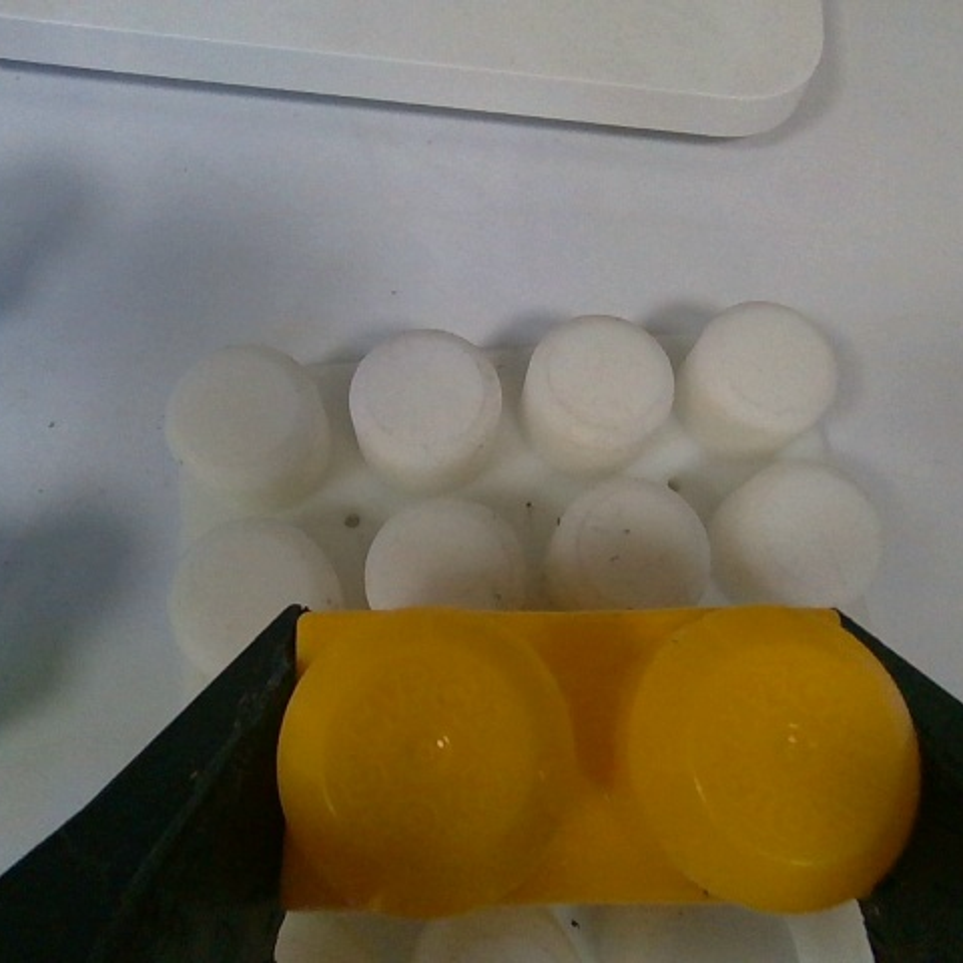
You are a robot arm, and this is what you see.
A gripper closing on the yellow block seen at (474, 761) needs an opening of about 0.028 m.
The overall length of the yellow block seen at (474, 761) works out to 0.057 m.
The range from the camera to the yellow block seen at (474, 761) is 0.069 m.
